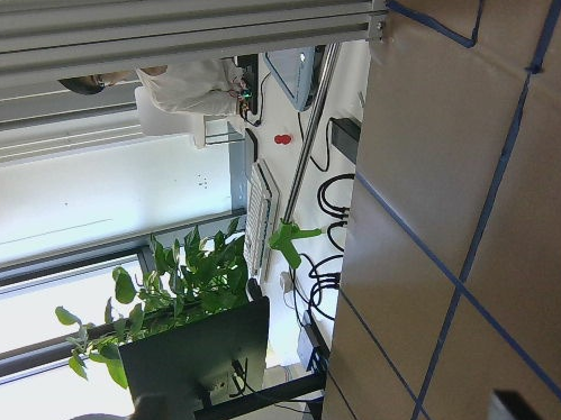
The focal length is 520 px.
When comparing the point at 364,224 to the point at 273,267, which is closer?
the point at 364,224

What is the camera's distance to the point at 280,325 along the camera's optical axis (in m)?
1.52

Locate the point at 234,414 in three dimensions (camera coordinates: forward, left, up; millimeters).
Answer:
(1193, 106, -471)

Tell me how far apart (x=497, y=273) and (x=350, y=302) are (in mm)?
378

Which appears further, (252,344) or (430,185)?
(252,344)

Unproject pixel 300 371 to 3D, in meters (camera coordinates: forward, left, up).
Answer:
(1.381, -0.054, -0.430)

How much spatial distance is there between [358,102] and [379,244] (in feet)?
0.81

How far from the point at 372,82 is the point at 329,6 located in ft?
0.43

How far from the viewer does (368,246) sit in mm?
763

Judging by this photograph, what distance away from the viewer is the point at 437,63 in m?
0.53

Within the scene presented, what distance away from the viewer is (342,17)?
0.56 meters

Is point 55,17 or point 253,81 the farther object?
point 253,81

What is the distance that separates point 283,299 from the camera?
56.68 inches

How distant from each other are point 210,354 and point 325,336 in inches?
10.42

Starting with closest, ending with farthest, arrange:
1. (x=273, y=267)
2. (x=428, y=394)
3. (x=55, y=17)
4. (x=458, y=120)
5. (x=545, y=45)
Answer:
(x=545, y=45) < (x=55, y=17) < (x=458, y=120) < (x=428, y=394) < (x=273, y=267)

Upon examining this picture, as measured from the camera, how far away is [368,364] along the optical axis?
864 mm

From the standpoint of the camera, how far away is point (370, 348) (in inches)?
33.04

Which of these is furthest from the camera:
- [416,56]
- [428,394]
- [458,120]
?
[428,394]

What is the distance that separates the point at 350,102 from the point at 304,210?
34.7 centimetres

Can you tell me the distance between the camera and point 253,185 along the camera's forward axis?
137.9 centimetres

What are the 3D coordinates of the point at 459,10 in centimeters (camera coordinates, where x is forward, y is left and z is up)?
(48.2, -16.7, 18.6)

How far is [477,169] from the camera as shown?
1.671ft

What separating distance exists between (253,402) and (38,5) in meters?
0.98
